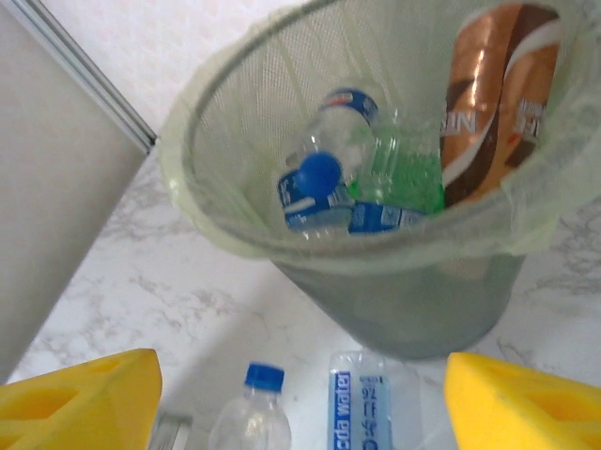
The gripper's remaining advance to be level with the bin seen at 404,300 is 0.136 m.
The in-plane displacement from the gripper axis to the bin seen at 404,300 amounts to 0.068 m to the right and 0.076 m down.
